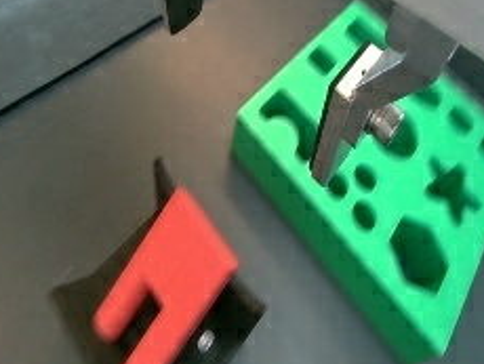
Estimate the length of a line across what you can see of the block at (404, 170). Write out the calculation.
Physical size ≈ 24.1 cm
Edge pixels: (315, 253), (476, 104)
Apparent size = √((476 - 315)² + (253 - 104)²) = 219 px
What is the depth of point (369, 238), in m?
0.286
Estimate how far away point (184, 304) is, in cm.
22.7
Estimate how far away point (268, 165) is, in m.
0.322
